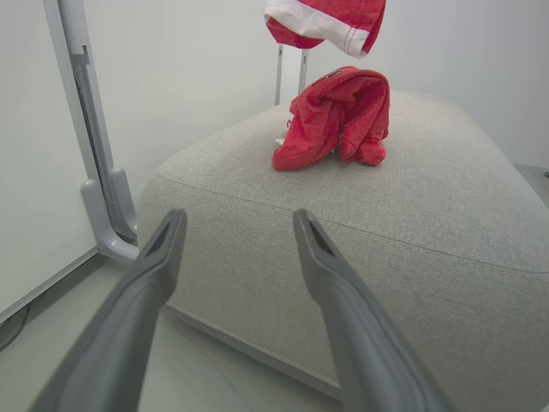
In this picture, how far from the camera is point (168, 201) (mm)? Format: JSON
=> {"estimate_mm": 377}
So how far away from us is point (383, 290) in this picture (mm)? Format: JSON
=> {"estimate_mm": 286}
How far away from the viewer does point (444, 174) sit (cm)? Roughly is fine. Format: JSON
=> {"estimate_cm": 36}
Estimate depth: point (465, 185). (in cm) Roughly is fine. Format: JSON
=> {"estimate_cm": 34}
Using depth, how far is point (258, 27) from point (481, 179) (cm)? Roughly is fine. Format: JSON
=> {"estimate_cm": 107}
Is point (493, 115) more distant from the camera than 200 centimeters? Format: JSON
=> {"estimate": false}
